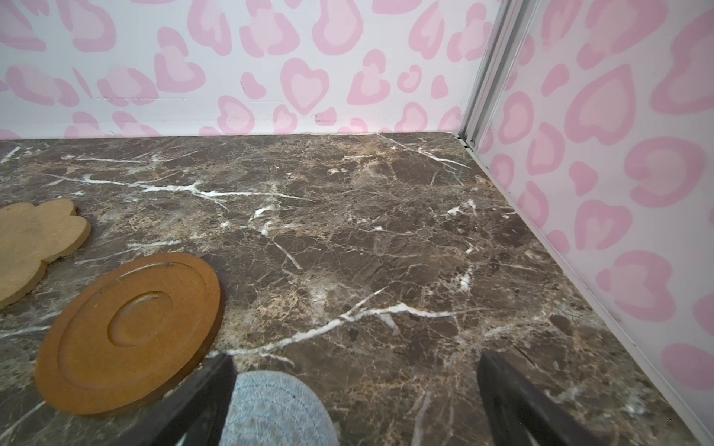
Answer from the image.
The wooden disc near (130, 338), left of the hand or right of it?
Confirmed: left.
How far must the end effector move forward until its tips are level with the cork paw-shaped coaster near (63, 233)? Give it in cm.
Approx. 14.5cm.
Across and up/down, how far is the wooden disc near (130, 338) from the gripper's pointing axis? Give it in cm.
Move 15.5cm left and 5.8cm down.
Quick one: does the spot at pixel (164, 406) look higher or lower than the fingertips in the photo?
The spot at pixel (164, 406) is lower in the photo.
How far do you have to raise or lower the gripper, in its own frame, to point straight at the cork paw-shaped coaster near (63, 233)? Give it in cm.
The gripper should go 2.4cm down.
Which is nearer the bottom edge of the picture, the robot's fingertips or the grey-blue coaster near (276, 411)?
The grey-blue coaster near (276, 411) is nearer the bottom of the picture than the robot's fingertips.
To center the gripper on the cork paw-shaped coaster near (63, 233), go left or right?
Left, judging by the image.
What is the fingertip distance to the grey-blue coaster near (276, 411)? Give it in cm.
9.2cm from the fingertips.
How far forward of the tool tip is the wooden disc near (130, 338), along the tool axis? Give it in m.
About 0.062m.
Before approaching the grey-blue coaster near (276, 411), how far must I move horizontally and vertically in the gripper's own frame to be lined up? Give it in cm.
Go 4.6cm left and 7.5cm down.
